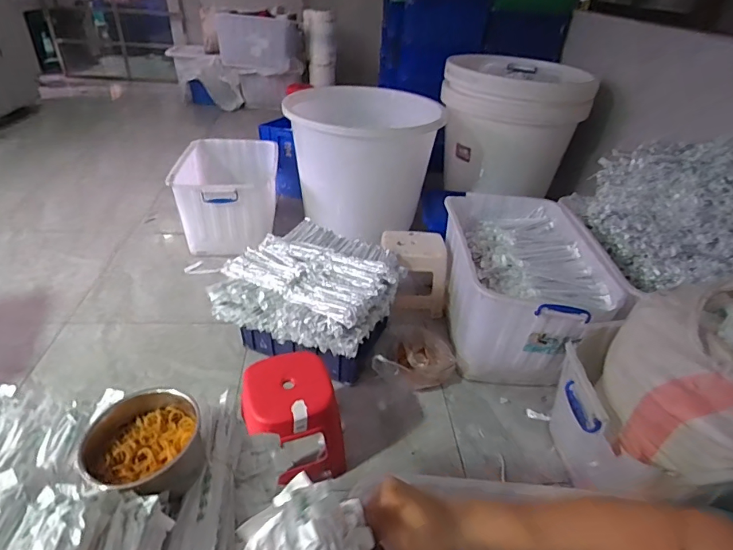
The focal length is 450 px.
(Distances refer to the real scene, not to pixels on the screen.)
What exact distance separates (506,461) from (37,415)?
1.34m

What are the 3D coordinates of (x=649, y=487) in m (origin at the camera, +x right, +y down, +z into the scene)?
(0.711, 0.532, 1.126)

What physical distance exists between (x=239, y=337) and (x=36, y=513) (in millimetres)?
1384

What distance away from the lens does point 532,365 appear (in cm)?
163.8

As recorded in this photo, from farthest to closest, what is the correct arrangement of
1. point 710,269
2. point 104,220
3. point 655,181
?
1. point 104,220
2. point 655,181
3. point 710,269

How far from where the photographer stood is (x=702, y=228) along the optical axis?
1.50m

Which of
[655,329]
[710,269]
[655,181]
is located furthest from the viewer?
[655,181]

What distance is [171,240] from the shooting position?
2404 millimetres

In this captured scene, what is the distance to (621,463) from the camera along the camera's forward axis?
1116mm

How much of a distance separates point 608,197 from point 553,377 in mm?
907

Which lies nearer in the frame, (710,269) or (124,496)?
(124,496)

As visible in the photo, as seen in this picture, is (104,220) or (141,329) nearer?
(141,329)

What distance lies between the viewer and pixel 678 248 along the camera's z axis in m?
1.57

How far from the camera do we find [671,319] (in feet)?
3.43

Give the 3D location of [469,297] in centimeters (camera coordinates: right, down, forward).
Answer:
(37.0, 8.1, 160.9)

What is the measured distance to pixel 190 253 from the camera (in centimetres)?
230.8

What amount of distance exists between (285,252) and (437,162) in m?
1.25

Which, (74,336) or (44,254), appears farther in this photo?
(44,254)

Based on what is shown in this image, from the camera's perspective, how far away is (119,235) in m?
2.41

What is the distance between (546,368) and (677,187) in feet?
2.62

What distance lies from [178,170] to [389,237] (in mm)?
1122

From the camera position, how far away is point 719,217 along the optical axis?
1.47 meters

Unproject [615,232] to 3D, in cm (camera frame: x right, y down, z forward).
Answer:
(102.3, -17.6, 184.5)
